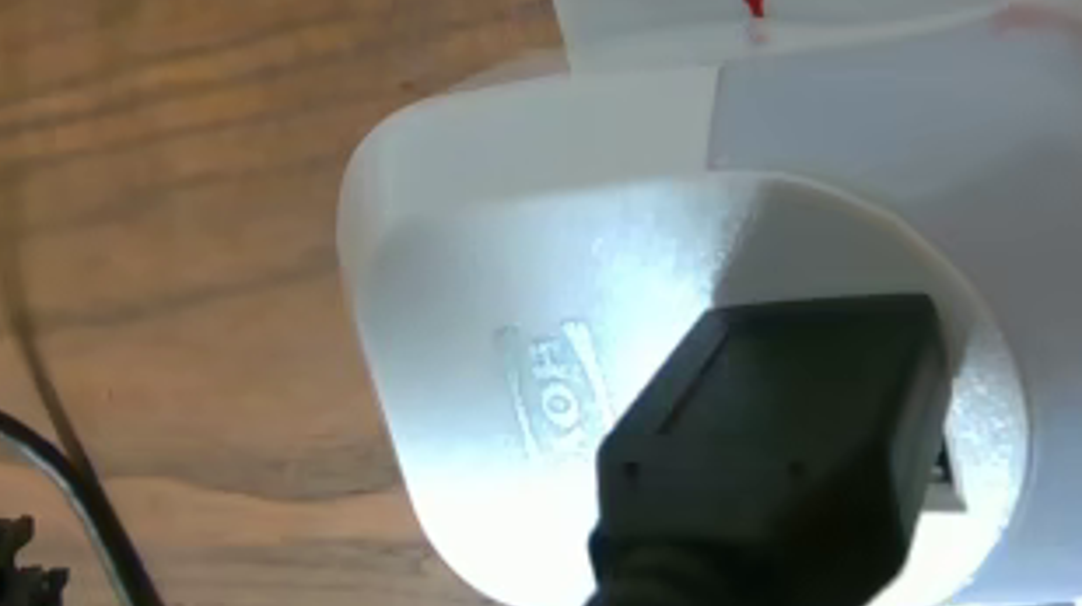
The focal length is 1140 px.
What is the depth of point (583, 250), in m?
0.084
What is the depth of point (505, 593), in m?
0.103
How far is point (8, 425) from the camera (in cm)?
21.0
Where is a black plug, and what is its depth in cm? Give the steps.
Pixel: (775, 446)
Endpoints: (599, 515), (885, 584)
Apparent span = √((885 − 599)² + (584 − 515)²) = 294 px
True span ≈ 1.4 cm
Distance from the camera = focal length × true span ÷ apparent span = 1140 × 1.4 ÷ 294 = 5.4 cm
